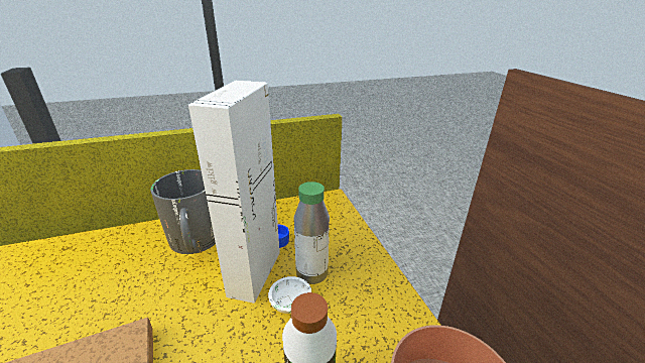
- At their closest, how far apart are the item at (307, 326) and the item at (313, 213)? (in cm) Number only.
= 10
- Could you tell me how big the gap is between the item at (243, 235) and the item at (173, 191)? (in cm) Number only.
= 6
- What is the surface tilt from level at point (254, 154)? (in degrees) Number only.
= 90
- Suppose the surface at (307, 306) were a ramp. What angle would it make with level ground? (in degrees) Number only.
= 0
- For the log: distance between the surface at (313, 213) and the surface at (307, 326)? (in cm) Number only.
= 15
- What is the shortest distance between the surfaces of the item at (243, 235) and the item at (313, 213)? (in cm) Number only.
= 3
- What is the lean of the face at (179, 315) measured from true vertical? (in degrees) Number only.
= 90
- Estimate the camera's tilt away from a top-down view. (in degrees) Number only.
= 60
